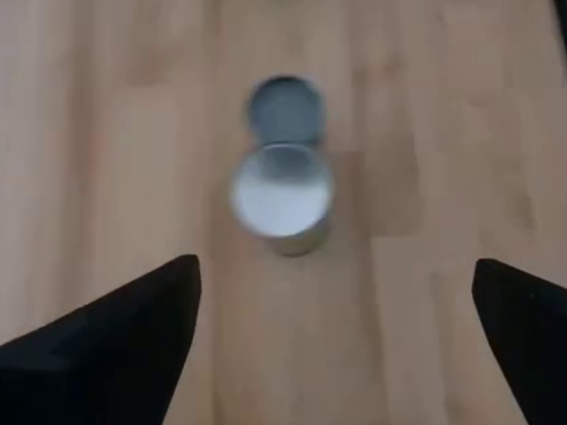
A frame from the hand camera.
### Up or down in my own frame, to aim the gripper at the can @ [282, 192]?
It's down.

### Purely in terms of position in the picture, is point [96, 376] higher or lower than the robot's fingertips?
In the picture, point [96, 376] appears lower than the robot's fingertips.

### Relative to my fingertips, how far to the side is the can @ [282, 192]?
Roughly 0.028m left.

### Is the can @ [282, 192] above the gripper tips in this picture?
Yes.

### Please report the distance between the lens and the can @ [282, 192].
Somewhere near 0.295m.

